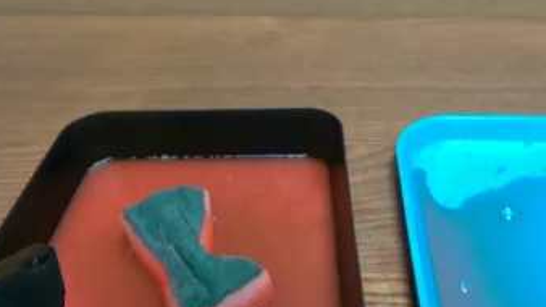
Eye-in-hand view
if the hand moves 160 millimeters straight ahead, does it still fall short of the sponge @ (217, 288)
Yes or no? no
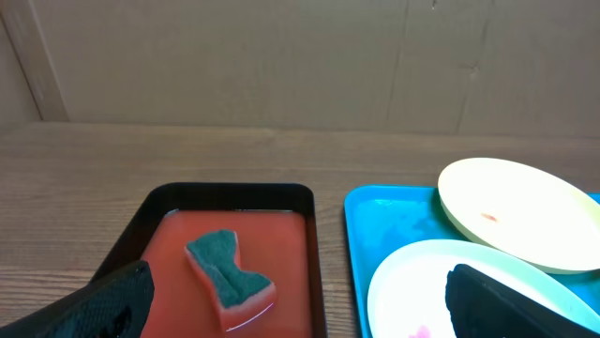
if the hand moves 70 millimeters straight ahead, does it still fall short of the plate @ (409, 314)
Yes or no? yes
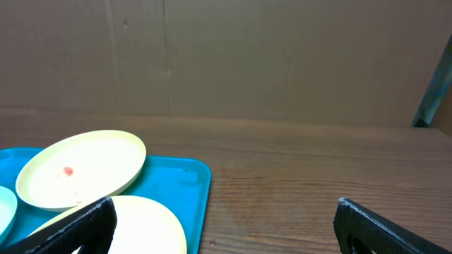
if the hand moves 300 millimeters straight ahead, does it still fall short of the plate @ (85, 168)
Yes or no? no
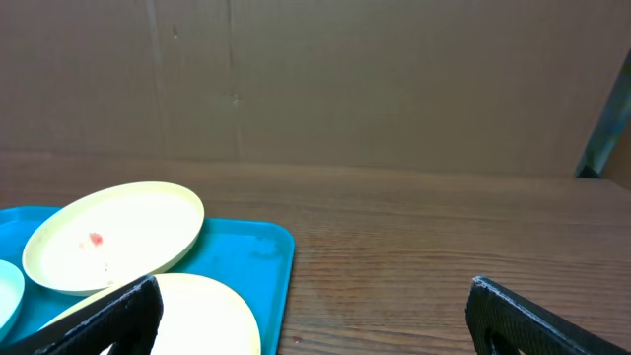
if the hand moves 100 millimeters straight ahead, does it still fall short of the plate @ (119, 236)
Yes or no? yes
